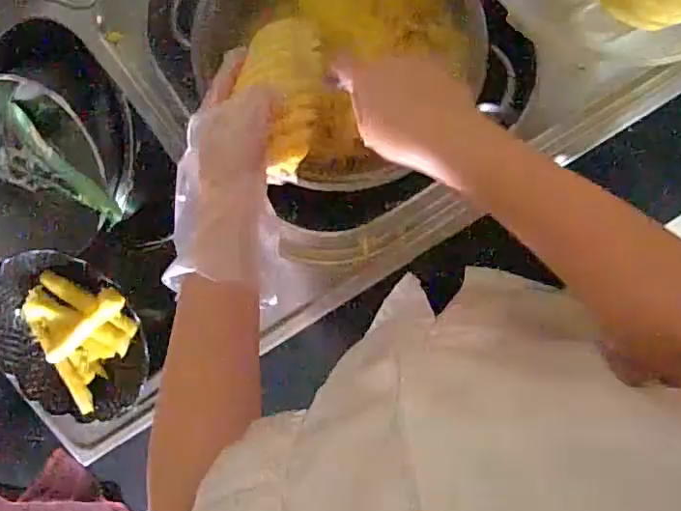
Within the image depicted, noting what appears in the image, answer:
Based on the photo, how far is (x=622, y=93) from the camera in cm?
42.0

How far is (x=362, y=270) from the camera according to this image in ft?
1.680

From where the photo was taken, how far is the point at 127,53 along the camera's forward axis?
503 millimetres

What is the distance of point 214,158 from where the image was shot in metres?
0.415

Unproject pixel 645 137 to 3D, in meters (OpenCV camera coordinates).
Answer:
(0.241, -0.097, 0.423)

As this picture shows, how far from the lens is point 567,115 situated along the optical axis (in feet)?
1.441

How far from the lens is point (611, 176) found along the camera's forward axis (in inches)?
17.32

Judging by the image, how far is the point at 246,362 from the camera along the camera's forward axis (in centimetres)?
40.6

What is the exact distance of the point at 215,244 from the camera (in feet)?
1.319

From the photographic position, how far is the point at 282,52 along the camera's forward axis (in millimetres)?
480
